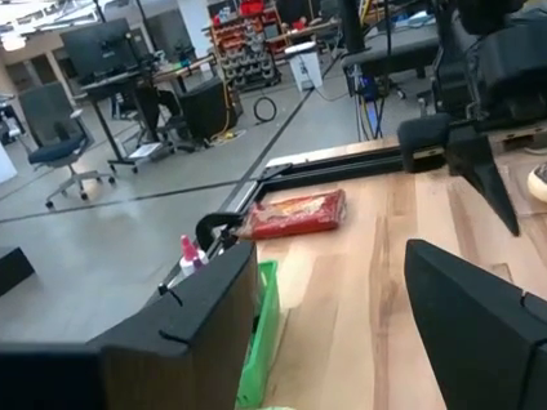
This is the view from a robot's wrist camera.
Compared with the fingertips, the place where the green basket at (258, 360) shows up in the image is lower.
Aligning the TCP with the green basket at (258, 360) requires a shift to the left.
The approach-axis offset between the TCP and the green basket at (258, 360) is 7.5 in.
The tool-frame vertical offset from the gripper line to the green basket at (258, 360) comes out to 8.4 in down.
